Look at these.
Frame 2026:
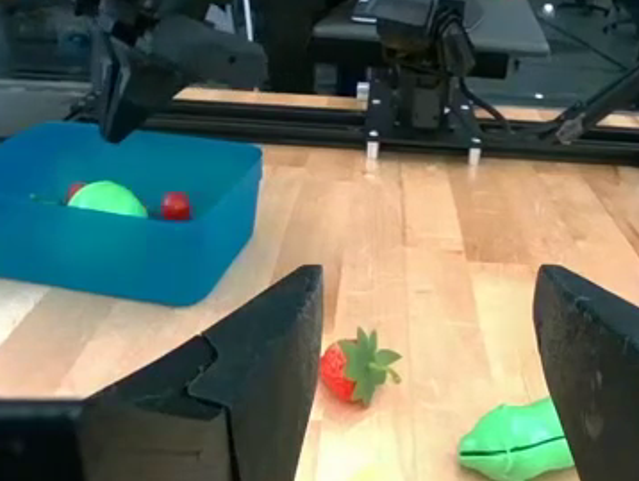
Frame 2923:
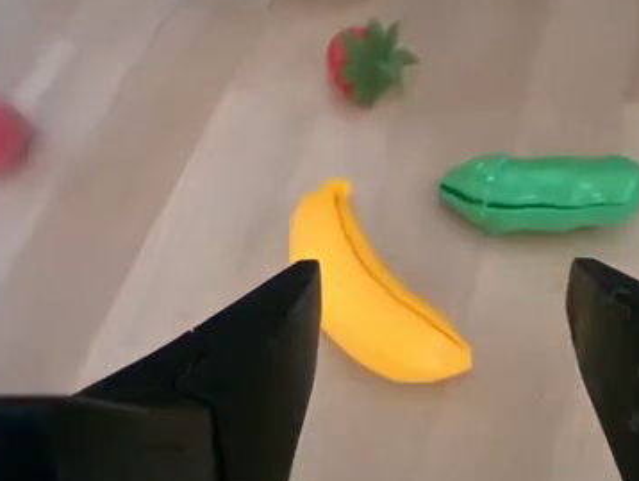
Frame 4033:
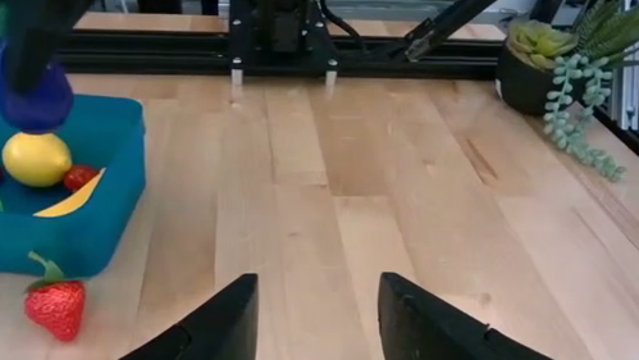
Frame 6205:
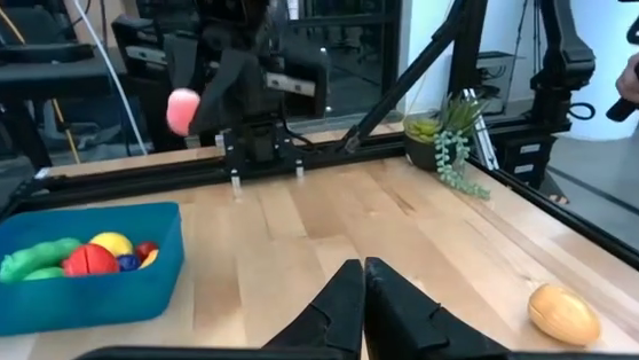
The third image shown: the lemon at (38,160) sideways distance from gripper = 188 millimetres to the left
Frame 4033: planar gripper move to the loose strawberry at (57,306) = 136 millimetres to the left and 68 millimetres down
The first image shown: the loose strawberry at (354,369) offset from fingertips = 24 millimetres to the left, 131 millimetres down and 149 millimetres forward
